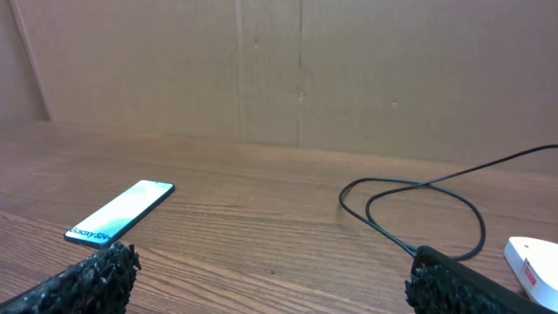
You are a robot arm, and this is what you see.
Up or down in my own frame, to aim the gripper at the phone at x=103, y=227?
It's down.
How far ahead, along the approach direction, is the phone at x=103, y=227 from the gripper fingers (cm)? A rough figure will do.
Around 25cm to go.
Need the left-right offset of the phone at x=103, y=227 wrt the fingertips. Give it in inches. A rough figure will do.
My estimate is 10in left.
